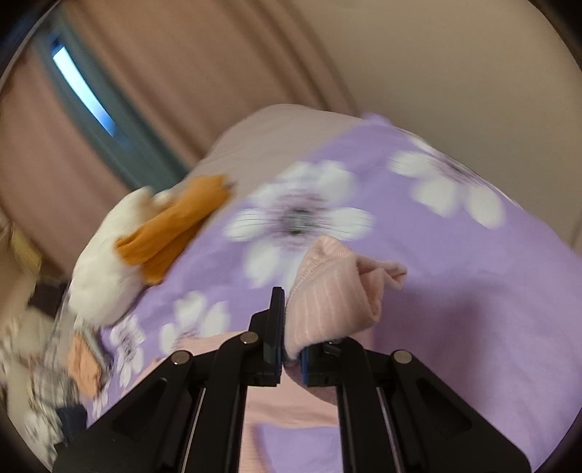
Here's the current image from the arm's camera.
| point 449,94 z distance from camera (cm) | 45 |
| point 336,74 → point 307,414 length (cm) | 134 |
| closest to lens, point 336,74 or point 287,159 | point 287,159 |
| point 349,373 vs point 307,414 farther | point 307,414 |
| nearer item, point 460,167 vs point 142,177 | point 460,167 |
